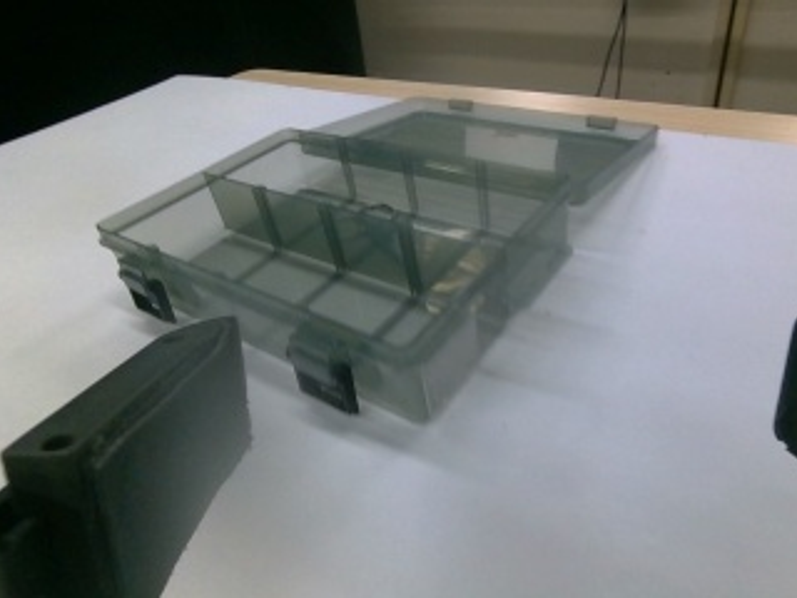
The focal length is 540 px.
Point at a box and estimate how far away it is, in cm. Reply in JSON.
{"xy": [344, 235], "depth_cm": 26.2}
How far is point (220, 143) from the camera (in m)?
0.45
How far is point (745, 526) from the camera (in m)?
0.16
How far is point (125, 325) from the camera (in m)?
0.27
